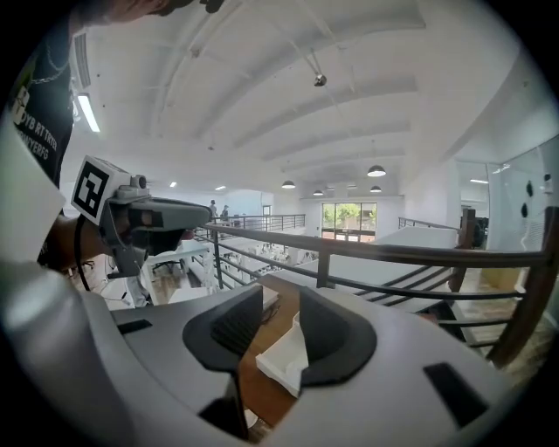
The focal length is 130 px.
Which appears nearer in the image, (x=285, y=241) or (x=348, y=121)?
(x=285, y=241)

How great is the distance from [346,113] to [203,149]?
497.3 cm

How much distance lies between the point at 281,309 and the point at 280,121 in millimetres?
4291

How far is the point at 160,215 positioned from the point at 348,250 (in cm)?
72.7

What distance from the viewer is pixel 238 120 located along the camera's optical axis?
3.21 m

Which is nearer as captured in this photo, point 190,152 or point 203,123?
point 203,123

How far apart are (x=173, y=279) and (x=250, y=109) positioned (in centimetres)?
433.6

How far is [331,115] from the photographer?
115.21 inches

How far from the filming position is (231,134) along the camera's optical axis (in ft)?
12.80

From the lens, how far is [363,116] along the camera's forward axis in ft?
8.76

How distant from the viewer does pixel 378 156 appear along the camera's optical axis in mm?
4145

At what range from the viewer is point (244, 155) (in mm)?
5546

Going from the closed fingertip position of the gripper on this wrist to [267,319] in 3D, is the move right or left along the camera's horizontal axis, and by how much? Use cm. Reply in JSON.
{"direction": "left", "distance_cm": 4.9}

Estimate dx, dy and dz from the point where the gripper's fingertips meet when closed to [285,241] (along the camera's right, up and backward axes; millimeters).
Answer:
(38, -78, -790)

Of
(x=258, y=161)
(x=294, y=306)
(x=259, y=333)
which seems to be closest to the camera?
(x=259, y=333)

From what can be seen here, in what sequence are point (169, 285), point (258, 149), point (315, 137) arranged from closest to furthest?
point (169, 285) < point (315, 137) < point (258, 149)

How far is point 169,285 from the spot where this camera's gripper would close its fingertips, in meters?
2.80

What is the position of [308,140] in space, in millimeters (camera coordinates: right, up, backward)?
(1033, 3027, -4327)

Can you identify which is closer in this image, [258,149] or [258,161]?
[258,149]

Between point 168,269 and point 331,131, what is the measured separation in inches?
235.34

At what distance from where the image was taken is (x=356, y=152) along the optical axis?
455.7 centimetres

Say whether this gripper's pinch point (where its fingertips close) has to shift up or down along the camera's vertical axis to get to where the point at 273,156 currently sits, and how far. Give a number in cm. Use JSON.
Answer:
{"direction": "up", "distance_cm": 292.3}

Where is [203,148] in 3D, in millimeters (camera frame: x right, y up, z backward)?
(-2909, 2794, -4205)

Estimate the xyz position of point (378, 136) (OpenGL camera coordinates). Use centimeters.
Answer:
(318.8, 279.4, -324.1)

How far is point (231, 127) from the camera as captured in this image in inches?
139.51

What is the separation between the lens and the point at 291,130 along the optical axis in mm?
3776

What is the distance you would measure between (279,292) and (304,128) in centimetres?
456.3
